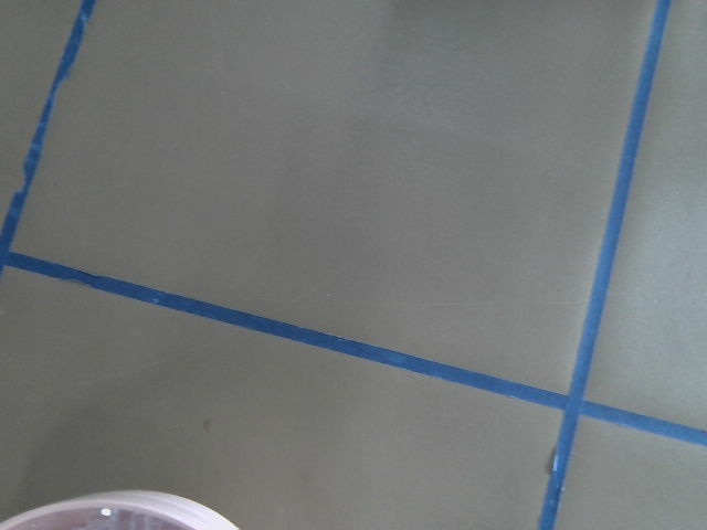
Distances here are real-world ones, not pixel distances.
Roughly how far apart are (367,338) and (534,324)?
4.48 inches

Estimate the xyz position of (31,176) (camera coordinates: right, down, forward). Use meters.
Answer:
(-0.225, -0.061, 0.354)

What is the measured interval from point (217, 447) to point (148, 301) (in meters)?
0.108

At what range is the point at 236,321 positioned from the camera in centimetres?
34.6

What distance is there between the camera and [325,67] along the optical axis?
0.364 meters

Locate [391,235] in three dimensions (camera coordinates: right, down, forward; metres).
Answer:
(0.025, -0.019, 0.352)

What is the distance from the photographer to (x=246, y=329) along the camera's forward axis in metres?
0.345

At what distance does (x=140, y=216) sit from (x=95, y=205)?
0.106ft

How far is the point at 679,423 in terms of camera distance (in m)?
0.342

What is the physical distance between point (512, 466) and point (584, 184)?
0.652ft

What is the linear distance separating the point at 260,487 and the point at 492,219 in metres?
0.238

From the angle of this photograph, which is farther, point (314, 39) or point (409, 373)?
point (314, 39)

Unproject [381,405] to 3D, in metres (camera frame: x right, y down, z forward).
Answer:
(0.018, 0.095, 0.341)

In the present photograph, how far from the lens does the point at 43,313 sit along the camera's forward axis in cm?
34.5

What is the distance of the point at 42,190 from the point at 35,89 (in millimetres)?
74

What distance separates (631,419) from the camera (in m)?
0.342

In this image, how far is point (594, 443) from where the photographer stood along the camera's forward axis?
1.116 feet

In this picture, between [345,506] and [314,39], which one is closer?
[345,506]

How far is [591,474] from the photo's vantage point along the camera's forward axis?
0.338 m

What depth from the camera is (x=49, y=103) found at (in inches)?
14.17
